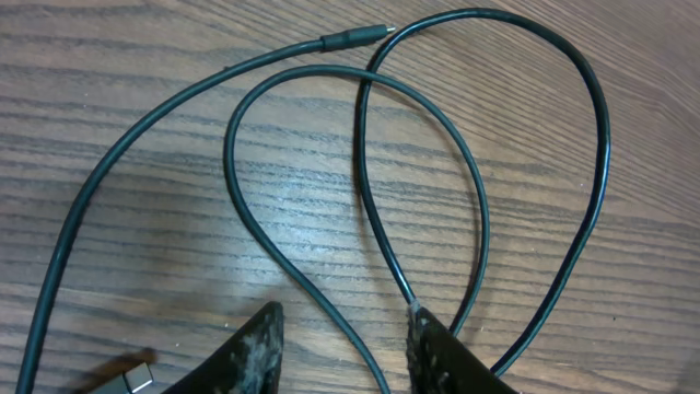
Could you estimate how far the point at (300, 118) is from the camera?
The point at (300, 118) sits about 17.0 cm away.
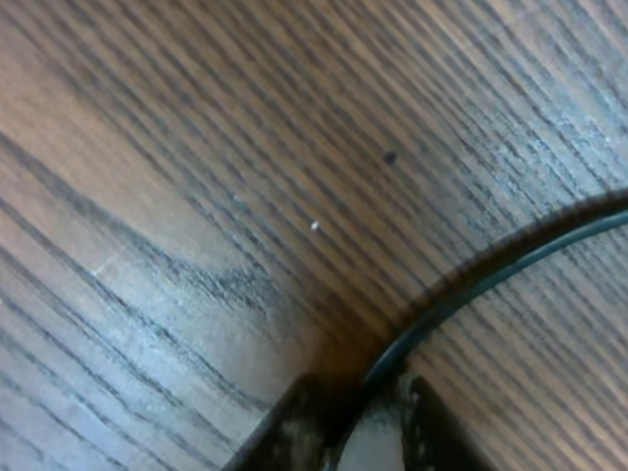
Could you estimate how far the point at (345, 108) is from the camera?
The point at (345, 108) sits about 8.3 cm away.
